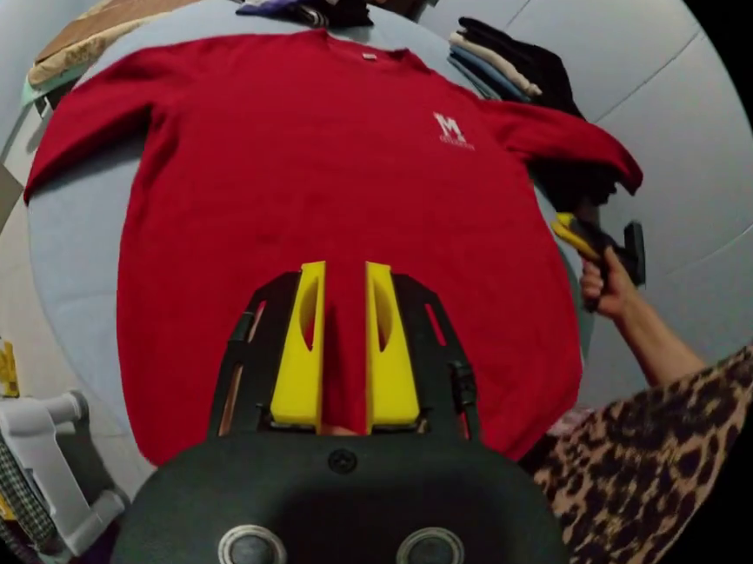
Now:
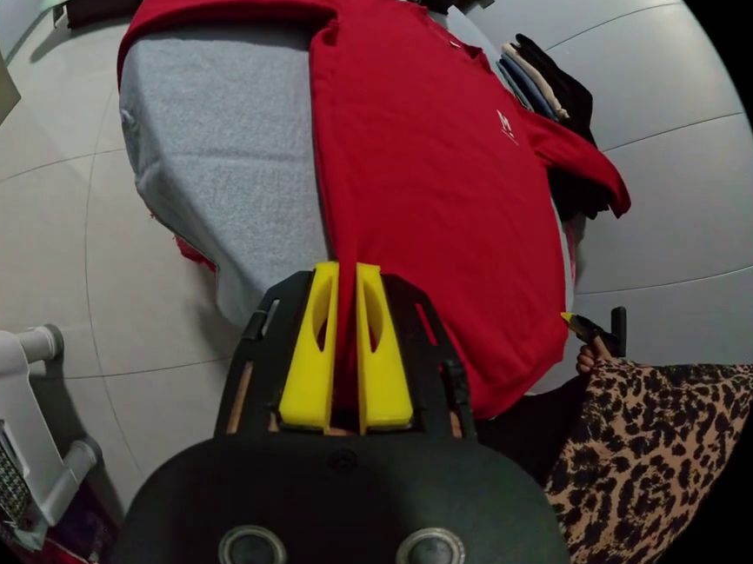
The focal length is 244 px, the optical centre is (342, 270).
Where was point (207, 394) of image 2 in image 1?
hidden
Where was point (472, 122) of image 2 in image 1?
[376, 146]
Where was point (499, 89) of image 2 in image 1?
[442, 88]
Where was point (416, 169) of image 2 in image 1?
[246, 256]
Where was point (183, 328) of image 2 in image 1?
hidden
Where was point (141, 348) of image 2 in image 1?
hidden
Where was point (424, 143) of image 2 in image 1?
[268, 215]
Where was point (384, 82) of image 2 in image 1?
[222, 155]
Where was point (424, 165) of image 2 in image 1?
[261, 246]
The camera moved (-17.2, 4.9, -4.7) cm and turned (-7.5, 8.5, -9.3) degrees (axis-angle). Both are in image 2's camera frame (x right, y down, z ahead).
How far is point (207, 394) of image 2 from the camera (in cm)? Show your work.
In image 1: hidden, so can't triangulate
Estimated depth ≈ 73.2 cm
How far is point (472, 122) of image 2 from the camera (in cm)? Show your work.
In image 1: (376, 146)
Lens distortion: too large to triangulate
Estimated depth ≈ 30.6 cm
